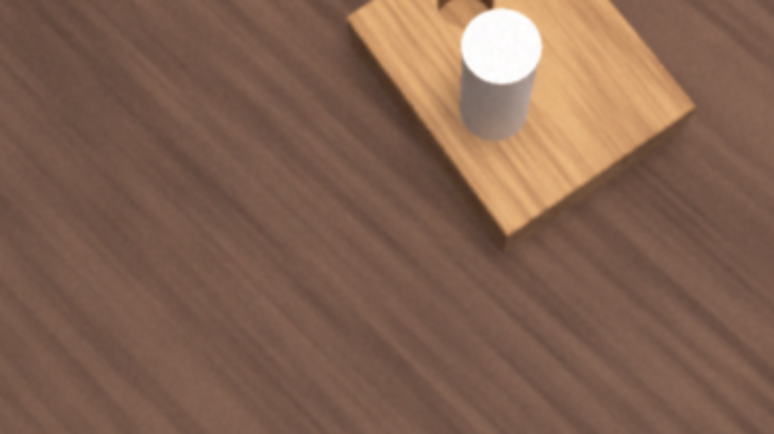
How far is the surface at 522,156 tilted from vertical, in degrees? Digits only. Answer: 90
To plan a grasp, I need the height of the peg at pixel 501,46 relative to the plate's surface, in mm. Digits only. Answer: 47
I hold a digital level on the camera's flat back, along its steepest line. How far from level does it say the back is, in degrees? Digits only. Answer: 14
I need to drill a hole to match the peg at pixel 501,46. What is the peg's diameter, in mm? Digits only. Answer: 19
